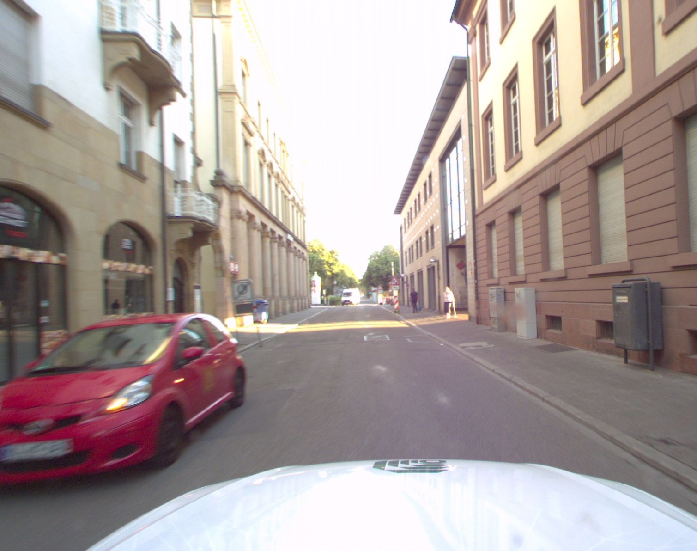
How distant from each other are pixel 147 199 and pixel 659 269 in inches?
532

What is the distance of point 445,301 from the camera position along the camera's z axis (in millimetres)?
23907

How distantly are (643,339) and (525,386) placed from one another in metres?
2.25

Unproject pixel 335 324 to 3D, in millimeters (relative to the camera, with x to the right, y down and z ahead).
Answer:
(-564, 2638, 24221)

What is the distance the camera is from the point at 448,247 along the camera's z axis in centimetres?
2717

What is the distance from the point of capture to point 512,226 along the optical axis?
581 inches

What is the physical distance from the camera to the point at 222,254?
22995 mm

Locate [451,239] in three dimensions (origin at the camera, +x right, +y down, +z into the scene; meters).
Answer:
(6.02, -2.04, 25.21)

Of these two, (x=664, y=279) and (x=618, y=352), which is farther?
(x=618, y=352)

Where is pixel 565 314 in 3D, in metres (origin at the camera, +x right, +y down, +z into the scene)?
(5.39, 0.96, 10.50)

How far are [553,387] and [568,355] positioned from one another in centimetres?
275

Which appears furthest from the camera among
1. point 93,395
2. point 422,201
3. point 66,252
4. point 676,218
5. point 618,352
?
point 422,201

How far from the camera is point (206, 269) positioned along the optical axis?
2436 cm

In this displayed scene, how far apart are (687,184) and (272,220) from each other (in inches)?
1140

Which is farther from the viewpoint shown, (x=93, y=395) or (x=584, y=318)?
(x=584, y=318)

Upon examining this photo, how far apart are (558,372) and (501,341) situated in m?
4.87

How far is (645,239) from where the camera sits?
734cm

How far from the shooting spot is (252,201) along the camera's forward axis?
27.2m

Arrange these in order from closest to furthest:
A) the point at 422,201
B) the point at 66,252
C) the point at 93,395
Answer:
1. the point at 93,395
2. the point at 66,252
3. the point at 422,201

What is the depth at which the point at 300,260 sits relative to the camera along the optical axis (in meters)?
48.8

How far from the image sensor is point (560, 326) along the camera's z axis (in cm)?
1083

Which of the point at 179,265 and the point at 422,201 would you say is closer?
the point at 179,265

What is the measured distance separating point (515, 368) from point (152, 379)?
630 centimetres
